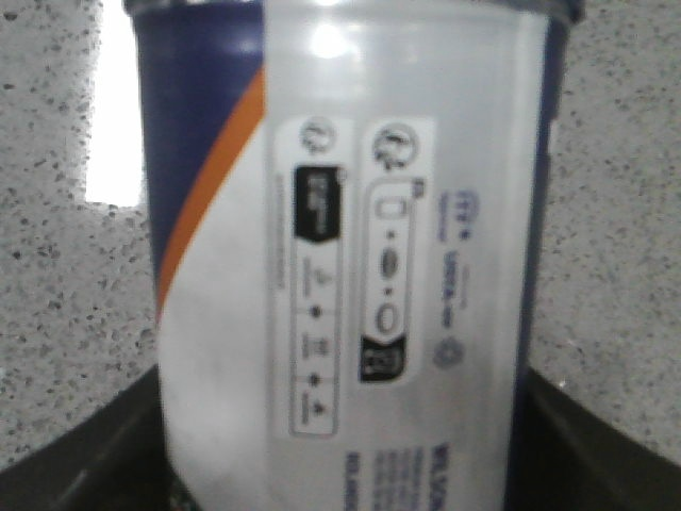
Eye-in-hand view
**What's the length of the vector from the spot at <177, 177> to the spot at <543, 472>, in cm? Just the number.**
6.5

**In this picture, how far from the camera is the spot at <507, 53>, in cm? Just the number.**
7.0

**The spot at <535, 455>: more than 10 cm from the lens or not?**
No.

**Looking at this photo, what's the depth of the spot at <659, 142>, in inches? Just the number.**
7.7

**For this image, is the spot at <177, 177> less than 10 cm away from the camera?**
Yes.

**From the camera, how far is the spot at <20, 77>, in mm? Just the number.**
152

